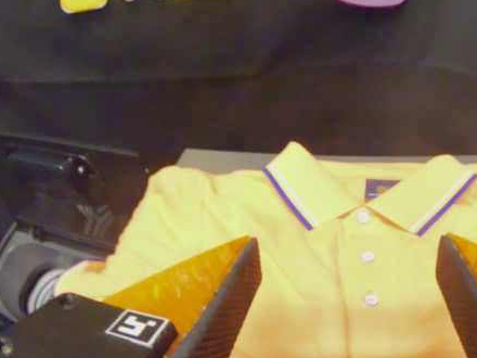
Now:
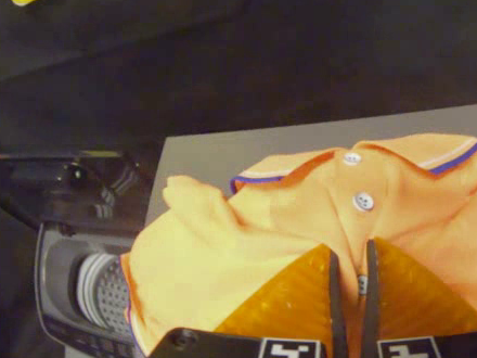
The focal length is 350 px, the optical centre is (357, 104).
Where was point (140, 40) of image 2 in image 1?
[164, 78]
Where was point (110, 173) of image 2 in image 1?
[113, 176]
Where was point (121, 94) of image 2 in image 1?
[129, 128]
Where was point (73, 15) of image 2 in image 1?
[111, 38]
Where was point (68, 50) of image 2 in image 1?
[93, 69]
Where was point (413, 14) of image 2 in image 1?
[419, 95]
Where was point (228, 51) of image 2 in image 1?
[243, 107]
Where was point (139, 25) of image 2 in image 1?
[167, 63]
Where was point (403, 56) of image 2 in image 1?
[405, 136]
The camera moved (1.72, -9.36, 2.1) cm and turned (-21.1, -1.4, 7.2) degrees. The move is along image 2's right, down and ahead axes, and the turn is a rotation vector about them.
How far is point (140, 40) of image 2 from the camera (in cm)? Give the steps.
In image 1: (164, 78)
Lens distortion: too large to triangulate
Depth ≈ 54.2 cm
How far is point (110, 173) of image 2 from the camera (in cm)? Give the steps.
In image 1: (113, 176)
Lens distortion: too large to triangulate
Depth ≈ 33.6 cm
